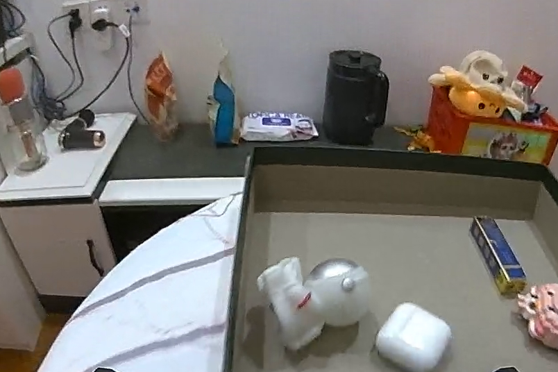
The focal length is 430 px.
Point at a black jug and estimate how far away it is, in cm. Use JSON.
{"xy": [356, 94], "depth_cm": 97.7}
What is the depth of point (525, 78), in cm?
103.9
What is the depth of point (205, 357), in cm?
26.4
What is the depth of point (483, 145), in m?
0.98
